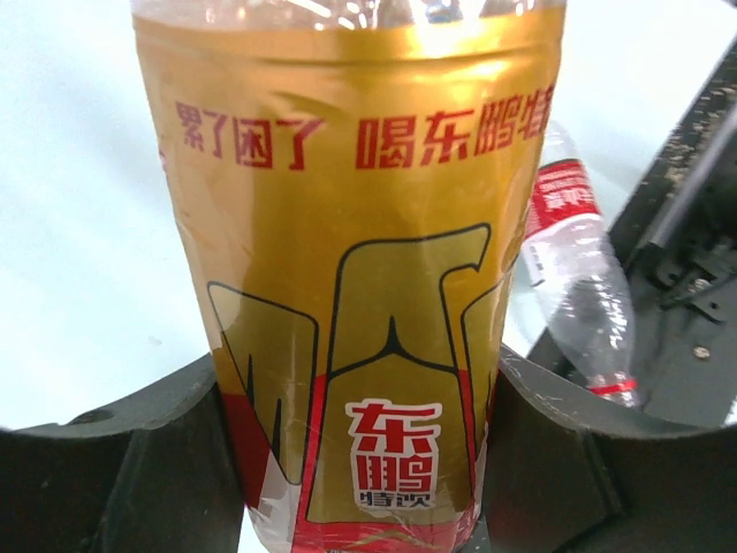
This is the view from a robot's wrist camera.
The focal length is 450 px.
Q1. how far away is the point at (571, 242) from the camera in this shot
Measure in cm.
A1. 33.0

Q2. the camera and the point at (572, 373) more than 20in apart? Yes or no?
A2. No.

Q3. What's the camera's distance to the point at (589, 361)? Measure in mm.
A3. 324

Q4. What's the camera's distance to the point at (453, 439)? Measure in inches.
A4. 3.5

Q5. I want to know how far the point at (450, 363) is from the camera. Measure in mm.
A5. 79

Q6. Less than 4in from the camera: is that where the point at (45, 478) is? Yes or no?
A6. Yes.

